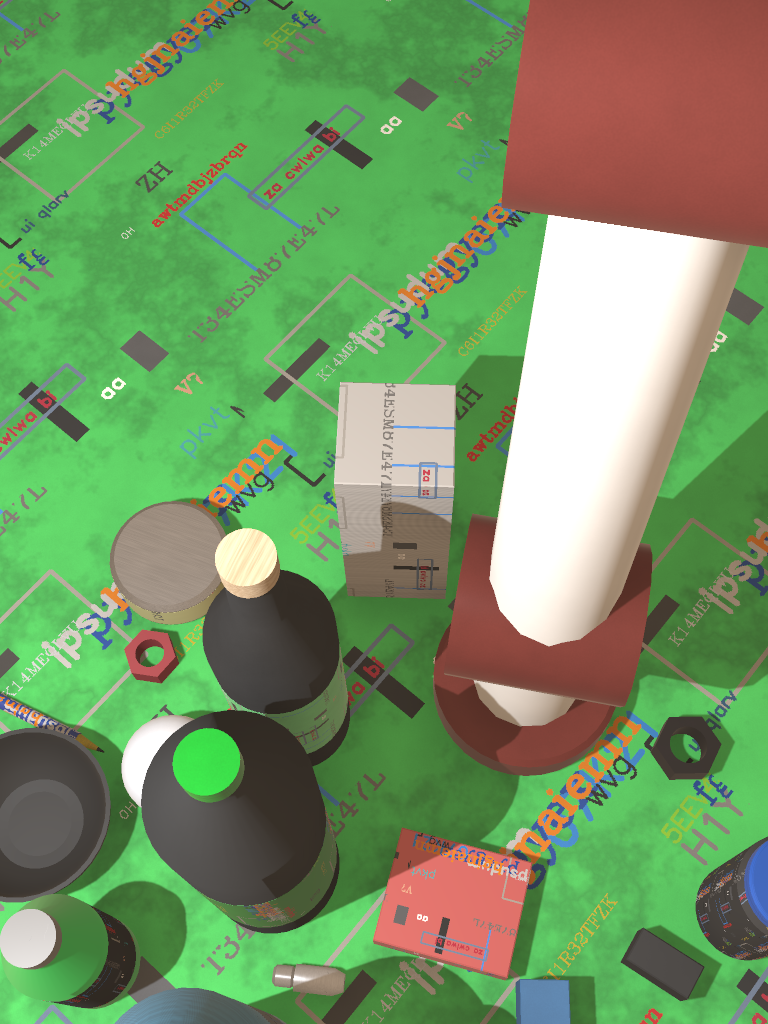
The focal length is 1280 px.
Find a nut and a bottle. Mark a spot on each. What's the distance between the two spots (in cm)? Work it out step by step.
Nut: pixel (696, 732), depth ≈ 86.7 cm
Bottle: pixel (243, 819), depth ≈ 59.3 cm
Gap in the image plane ≈ 27.7 cm
Depth gap = 86.7 - 59.3 = 27.4 cm
Total distance = √(gap in the image plane² + depth gap²) = √(27.7² + 27.4²) = 39.0 cm
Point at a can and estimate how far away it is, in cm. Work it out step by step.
Pixel: (168, 562)
Edge pixels: (164, 623), (169, 501)
Size in the image = √((169 - 164)² + (623 - 501)²) = 122 px
Actual size ≈ 8.8 cm
Depth = focal length × actual size / size in the image = 1280 × 8.8 / 122 = 92.3 cm
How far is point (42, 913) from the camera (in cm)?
68.4
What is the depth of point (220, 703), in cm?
89.5
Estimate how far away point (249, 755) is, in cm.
59.6
